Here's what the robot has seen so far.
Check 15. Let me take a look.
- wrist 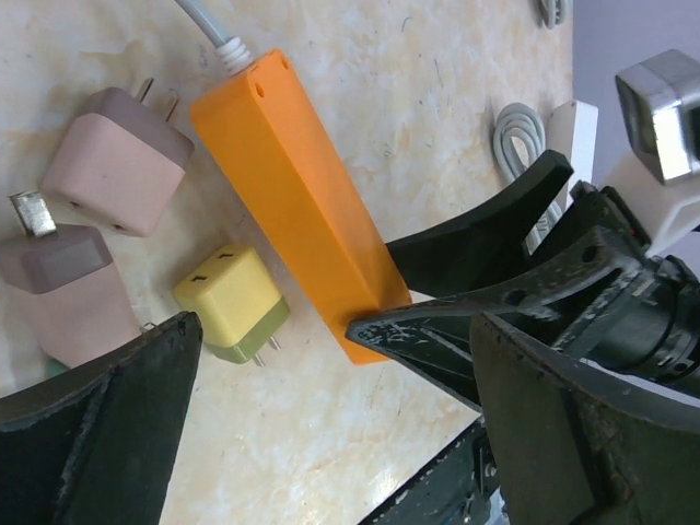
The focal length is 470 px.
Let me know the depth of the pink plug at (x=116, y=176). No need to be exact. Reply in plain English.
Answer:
The estimated depth of the pink plug at (x=116, y=176) from the camera is 172 millimeters.
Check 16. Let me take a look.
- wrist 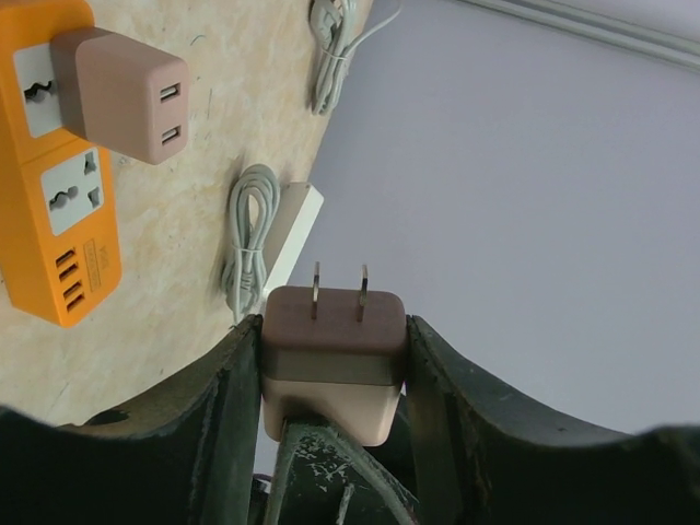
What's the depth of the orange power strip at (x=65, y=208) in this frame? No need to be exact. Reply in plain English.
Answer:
The camera is separated from the orange power strip at (x=65, y=208) by 211 millimeters.
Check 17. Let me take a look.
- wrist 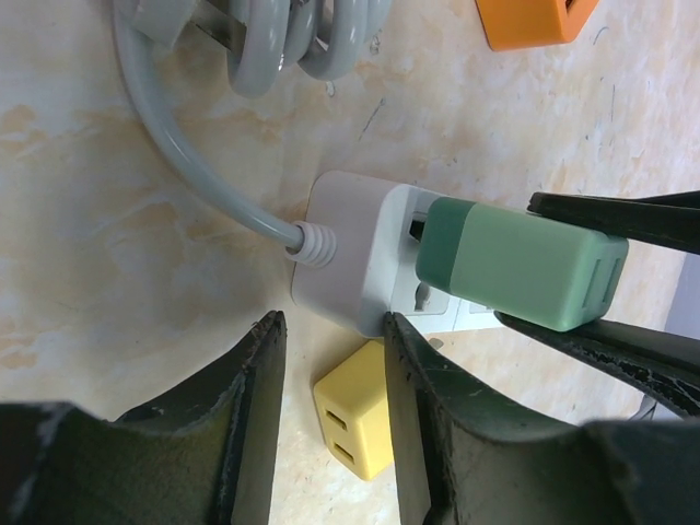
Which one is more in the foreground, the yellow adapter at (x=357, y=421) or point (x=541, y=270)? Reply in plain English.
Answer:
Of the yellow adapter at (x=357, y=421) and point (x=541, y=270), the lower depth value goes to point (x=541, y=270).
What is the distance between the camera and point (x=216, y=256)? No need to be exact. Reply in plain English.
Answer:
Along the camera's viewing axis, point (x=216, y=256) is 136 millimeters out.
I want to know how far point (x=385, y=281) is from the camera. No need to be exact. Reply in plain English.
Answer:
Along the camera's viewing axis, point (x=385, y=281) is 143 millimeters out.
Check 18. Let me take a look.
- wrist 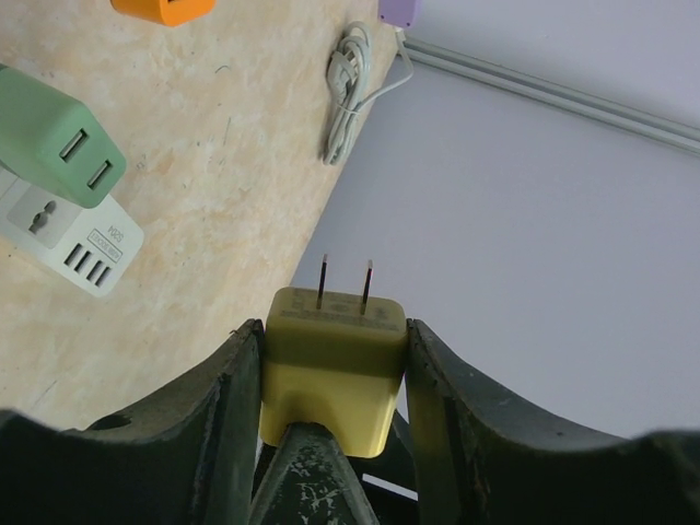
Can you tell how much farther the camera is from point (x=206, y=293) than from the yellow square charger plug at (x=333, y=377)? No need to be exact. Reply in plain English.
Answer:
Along the optical axis, point (x=206, y=293) is offset behind the yellow square charger plug at (x=333, y=377) by 343 millimeters.
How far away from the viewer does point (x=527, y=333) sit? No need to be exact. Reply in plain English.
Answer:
The distance from the camera to point (x=527, y=333) comes out to 749 millimeters.
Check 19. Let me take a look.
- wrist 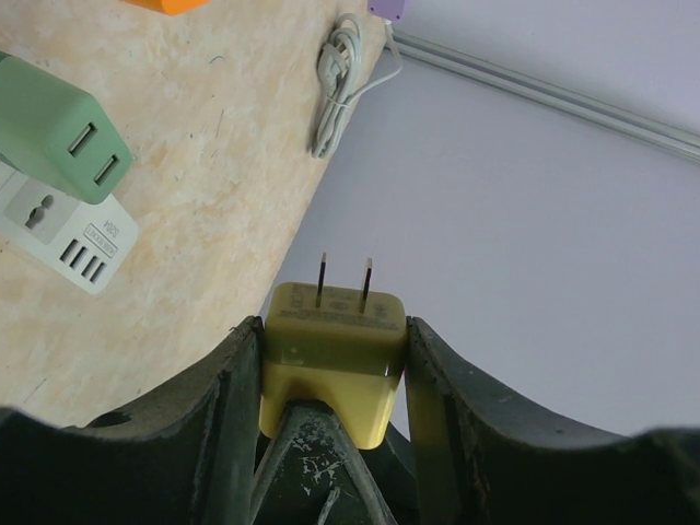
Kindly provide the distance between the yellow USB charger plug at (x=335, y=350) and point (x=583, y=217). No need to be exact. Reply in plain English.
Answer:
The direct distance between the yellow USB charger plug at (x=335, y=350) and point (x=583, y=217) works out to 767 millimeters.
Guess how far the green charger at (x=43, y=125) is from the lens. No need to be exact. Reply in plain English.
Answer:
The depth of the green charger at (x=43, y=125) is 138 millimeters.
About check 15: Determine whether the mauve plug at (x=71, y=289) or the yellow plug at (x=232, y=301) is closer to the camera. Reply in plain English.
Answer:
For the mauve plug at (x=71, y=289) versus the yellow plug at (x=232, y=301), closer to the camera is the mauve plug.
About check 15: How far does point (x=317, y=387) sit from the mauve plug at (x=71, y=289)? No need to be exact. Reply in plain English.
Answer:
The straight-line distance between the mauve plug at (x=71, y=289) and point (x=317, y=387) is 183 millimeters.
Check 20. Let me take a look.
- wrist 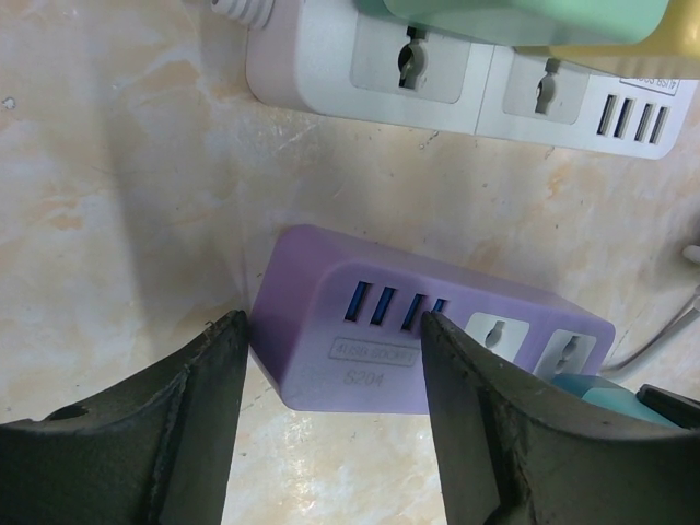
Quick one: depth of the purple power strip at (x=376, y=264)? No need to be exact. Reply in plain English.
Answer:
Along the camera's viewing axis, the purple power strip at (x=376, y=264) is 132 millimeters out.
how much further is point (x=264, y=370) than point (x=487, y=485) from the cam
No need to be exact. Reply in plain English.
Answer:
The depth of point (x=264, y=370) exceeds that of point (x=487, y=485) by 54 millimeters.
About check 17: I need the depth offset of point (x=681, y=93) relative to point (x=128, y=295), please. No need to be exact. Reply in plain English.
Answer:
Relative to the camera, point (x=681, y=93) is deeper than point (x=128, y=295) by 294 millimeters.
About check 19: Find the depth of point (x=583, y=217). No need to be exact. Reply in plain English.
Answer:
Point (x=583, y=217) sits 783 millimeters from the camera.
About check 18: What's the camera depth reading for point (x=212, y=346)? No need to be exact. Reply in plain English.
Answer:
The scene depth at point (x=212, y=346) is 549 millimeters.
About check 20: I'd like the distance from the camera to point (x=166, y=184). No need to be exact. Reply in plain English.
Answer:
In camera coordinates, point (x=166, y=184) has a depth of 125 millimeters.
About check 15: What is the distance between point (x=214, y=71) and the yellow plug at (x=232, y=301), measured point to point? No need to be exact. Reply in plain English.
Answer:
The direct distance between point (x=214, y=71) and the yellow plug at (x=232, y=301) works out to 114 millimeters.
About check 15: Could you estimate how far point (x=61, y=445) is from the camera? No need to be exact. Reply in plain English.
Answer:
In camera coordinates, point (x=61, y=445) has a depth of 72 millimeters.
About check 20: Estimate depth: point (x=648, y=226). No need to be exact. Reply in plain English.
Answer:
The range from the camera to point (x=648, y=226) is 251 millimeters.
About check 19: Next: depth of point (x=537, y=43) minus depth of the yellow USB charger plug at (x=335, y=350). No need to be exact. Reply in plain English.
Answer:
The range offset of point (x=537, y=43) beyond the yellow USB charger plug at (x=335, y=350) is 598 millimeters.
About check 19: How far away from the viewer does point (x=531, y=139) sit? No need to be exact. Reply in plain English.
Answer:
From the look of it, point (x=531, y=139) is 812 millimeters from the camera.
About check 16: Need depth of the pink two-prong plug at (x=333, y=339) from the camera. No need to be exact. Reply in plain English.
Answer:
The distance between the lens and the pink two-prong plug at (x=333, y=339) is 125 millimeters.
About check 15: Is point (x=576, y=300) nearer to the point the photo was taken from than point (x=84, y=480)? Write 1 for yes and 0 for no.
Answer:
0
